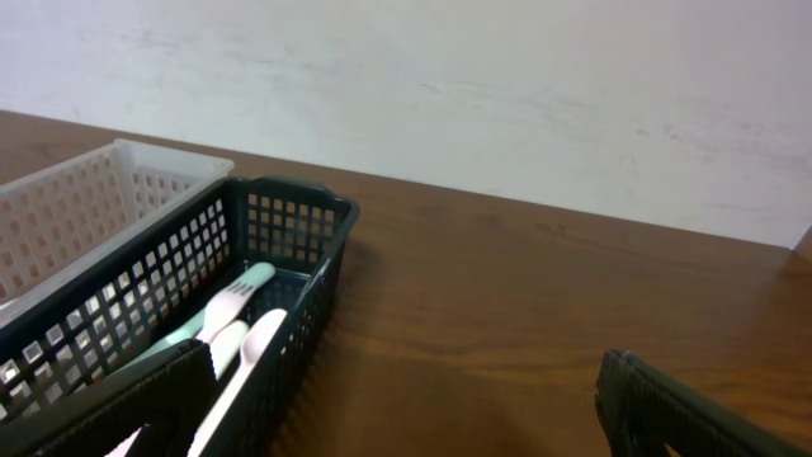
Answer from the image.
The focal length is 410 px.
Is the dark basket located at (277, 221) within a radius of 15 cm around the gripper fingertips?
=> no
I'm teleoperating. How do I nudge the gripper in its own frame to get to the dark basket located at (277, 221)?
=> 11.5 cm to the left, 8.0 cm down, 27.0 cm forward
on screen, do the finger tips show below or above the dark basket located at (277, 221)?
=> below
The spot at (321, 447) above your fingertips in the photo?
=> no
